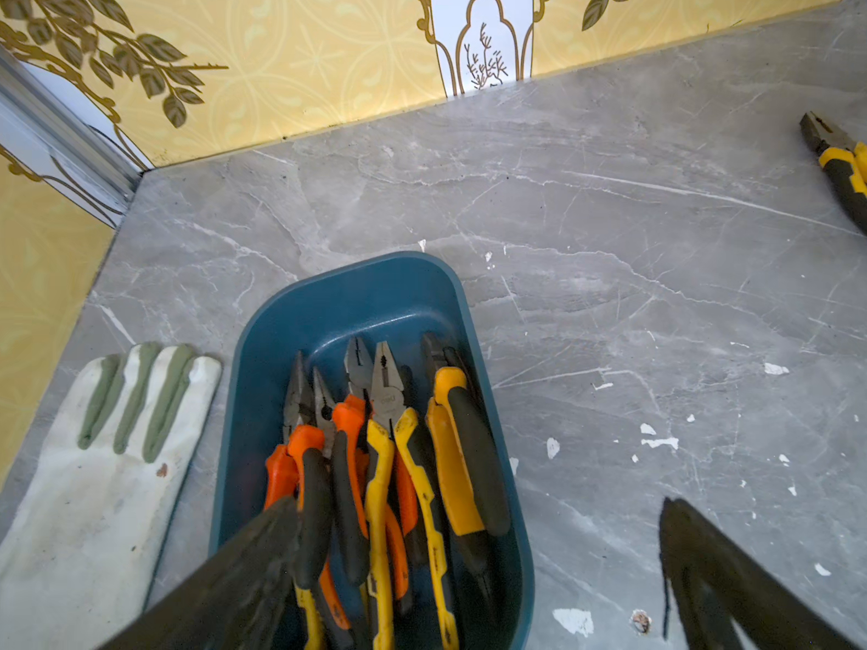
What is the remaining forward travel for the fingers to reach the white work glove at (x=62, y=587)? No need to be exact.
~3 inches
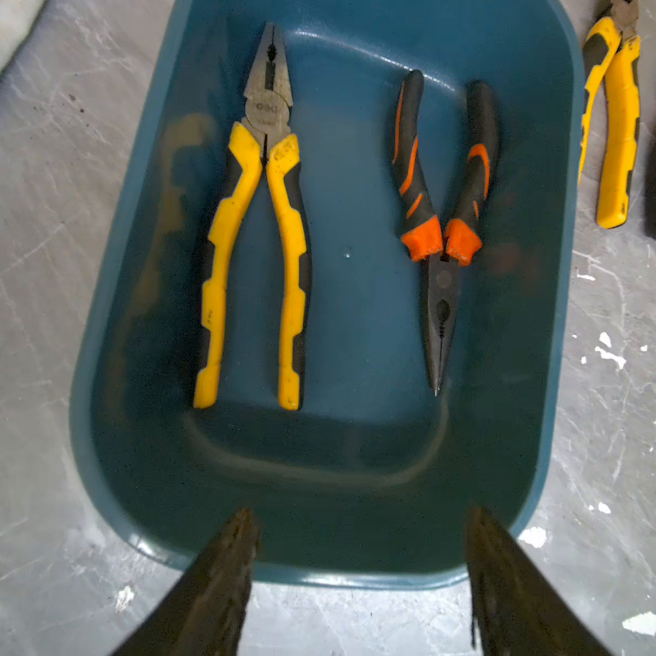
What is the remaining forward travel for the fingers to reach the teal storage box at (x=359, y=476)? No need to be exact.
~3 inches
